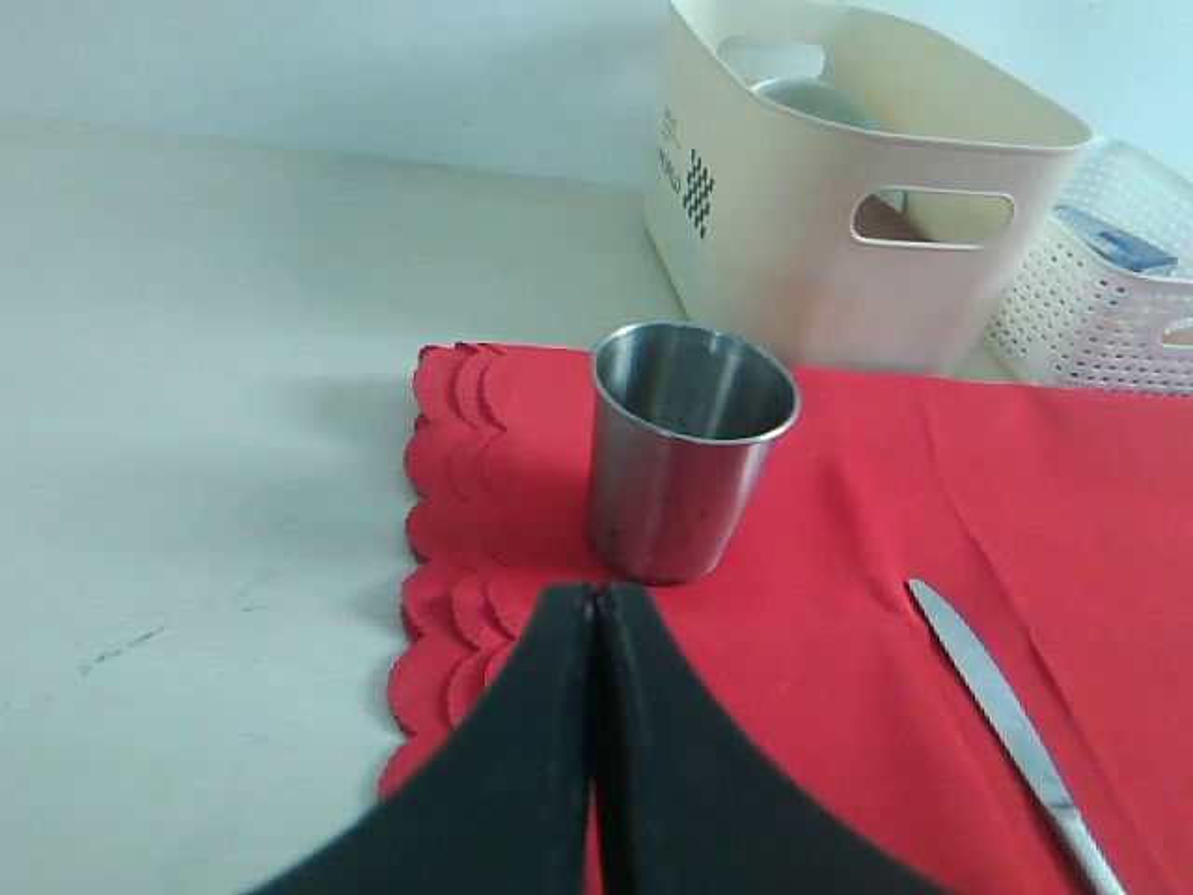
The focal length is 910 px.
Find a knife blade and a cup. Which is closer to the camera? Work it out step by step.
Knife blade: pixel (1016, 718), depth ≈ 32.7 cm
Cup: pixel (690, 448), depth ≈ 29.7 cm
Depths: 29.7 < 32.7
Closer: cup
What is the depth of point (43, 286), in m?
0.46
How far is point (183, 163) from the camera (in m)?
0.59
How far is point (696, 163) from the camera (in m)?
0.48
